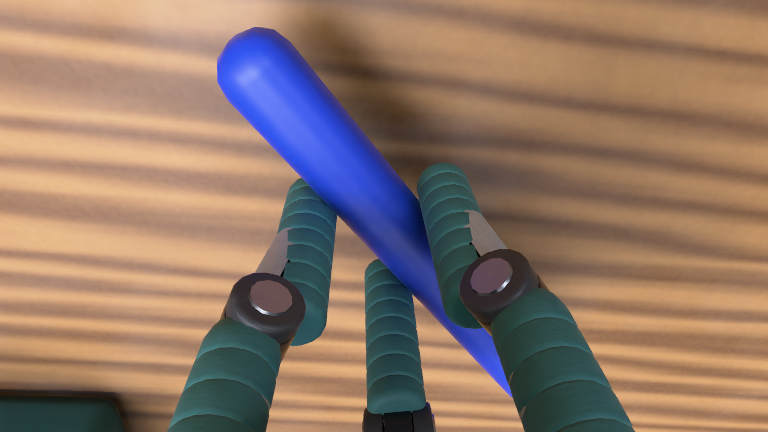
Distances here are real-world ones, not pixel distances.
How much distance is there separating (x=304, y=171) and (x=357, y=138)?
0.01 metres

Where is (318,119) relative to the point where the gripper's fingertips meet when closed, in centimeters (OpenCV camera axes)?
(-1.4, -2.8, -2.6)

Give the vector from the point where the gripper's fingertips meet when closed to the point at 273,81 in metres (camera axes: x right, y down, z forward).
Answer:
(-0.022, -0.035, -0.032)

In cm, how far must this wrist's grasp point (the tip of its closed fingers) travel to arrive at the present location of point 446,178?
2.5

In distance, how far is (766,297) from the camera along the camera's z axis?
200mm

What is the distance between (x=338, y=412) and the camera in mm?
234

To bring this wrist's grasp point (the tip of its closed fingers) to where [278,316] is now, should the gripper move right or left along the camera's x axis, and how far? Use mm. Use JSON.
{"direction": "left", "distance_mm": 18}

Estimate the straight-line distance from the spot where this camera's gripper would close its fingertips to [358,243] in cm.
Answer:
4.6

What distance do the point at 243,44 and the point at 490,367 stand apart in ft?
0.39

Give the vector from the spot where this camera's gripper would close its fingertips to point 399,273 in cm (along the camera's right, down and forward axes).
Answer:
(0.5, 0.8, 0.0)

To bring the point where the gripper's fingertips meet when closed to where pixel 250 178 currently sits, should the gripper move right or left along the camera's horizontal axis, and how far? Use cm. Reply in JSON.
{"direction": "left", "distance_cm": 4.3}

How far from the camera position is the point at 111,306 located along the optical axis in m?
0.19

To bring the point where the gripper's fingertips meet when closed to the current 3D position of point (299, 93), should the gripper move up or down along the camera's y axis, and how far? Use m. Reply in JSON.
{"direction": "up", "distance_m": 0.033}

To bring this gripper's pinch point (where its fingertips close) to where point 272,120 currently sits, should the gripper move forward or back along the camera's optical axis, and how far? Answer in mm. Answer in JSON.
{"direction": "back", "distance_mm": 28}

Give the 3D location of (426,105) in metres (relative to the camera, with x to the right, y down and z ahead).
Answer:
(0.013, -0.033, 0.145)

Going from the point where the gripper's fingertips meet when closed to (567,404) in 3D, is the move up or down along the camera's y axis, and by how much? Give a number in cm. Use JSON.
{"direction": "down", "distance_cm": 1.7}

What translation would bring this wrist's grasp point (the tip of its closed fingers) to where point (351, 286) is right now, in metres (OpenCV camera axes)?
(-0.012, 0.019, 0.057)

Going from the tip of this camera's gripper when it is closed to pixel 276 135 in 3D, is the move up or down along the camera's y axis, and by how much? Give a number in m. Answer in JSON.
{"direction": "up", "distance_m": 0.025}

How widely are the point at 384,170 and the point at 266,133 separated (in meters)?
0.03

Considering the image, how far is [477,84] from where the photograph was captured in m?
0.14
